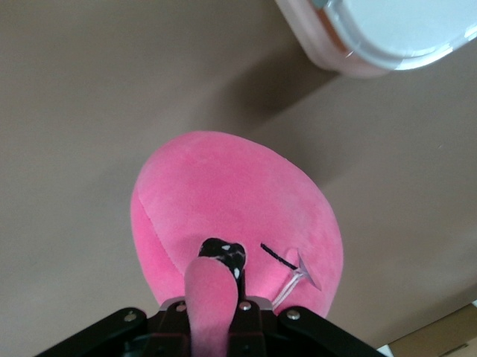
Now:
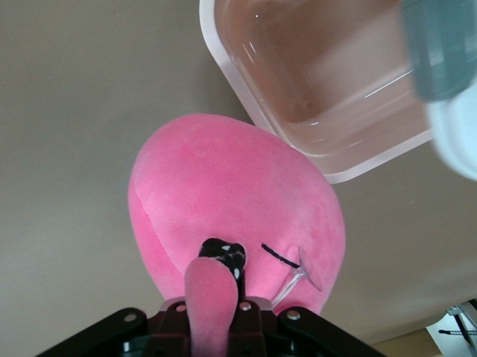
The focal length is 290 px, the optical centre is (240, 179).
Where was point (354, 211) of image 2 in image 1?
[382, 160]
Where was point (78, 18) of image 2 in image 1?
out of view
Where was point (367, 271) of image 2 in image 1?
[402, 232]
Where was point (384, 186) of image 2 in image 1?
[410, 130]
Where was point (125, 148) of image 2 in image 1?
[142, 99]
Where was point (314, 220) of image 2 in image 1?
moved
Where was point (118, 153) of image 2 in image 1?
[135, 105]
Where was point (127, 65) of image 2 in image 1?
[150, 11]
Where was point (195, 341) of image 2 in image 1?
on the gripper
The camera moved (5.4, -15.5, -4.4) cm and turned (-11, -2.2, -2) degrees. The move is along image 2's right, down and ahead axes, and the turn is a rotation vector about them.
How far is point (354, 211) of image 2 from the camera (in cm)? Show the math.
In image 1: (382, 160)
Lens distortion: small
With the camera's turn undone = (382, 160) rotated by (11, 2.2, 2) degrees = (402, 107)
Shift in y = 107 - 211 = -104 px
Pixels from centre = 107 - 179 = -72 px
Depth = (focal length × move down - pixels from centre × move ahead) / shift = (290 × (-15.5) - (-72) × (-4.4)) / (-104) = (-4495 - 316.8) / (-104) = -4811.8 / (-104) = 46.3 cm
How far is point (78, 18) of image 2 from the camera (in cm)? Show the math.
In image 1: out of view, so can't triangulate
Depth ≈ 37.7 cm
